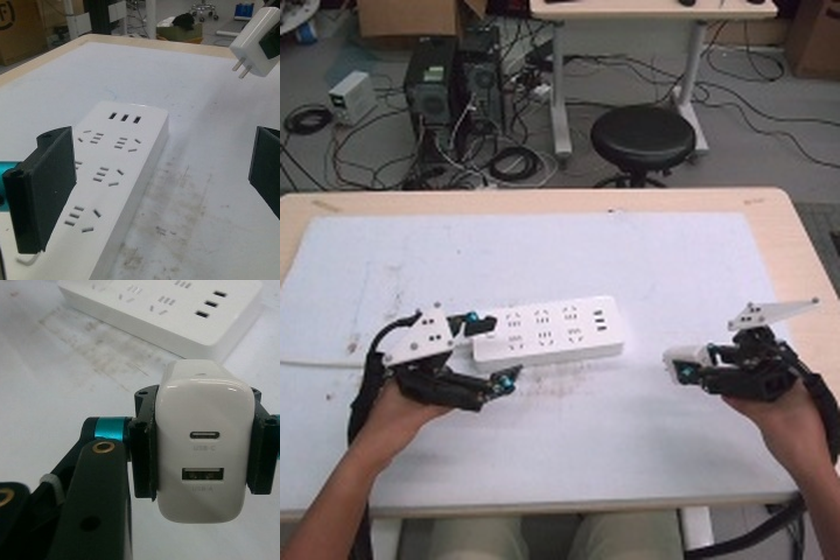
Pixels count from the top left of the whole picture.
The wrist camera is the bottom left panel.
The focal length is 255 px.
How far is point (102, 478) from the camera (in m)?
0.062
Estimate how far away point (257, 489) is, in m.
0.090
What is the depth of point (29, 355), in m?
0.281
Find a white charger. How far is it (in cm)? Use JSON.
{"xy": [204, 442], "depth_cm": 8.9}
